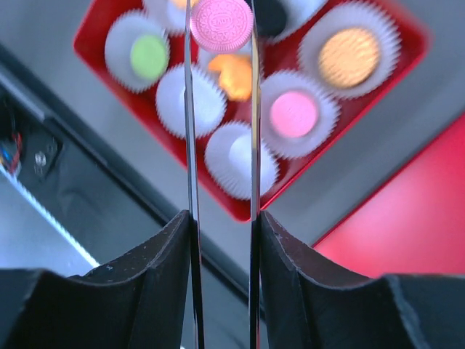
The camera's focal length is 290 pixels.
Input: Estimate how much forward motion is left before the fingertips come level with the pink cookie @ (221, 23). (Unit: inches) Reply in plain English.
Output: Moving straight along its axis, the tool tip reaches the level of the pink cookie @ (221, 23) after 1.9 inches.
